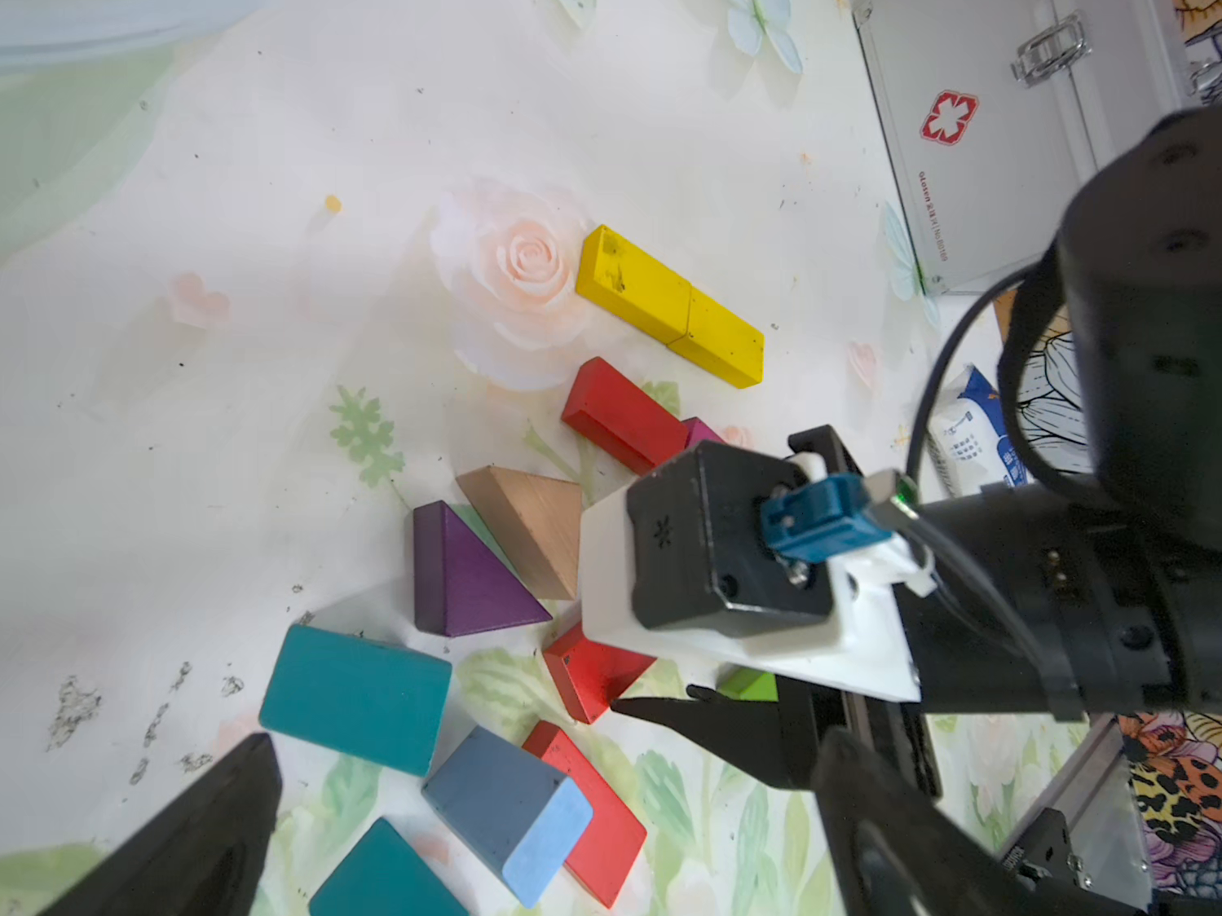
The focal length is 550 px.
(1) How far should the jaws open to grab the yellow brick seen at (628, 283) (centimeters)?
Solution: 3.3
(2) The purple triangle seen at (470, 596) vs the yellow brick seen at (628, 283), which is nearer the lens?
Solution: purple triangle
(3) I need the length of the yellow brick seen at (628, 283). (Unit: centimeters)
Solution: 6.2
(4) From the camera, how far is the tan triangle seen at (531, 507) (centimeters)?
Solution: 19.9
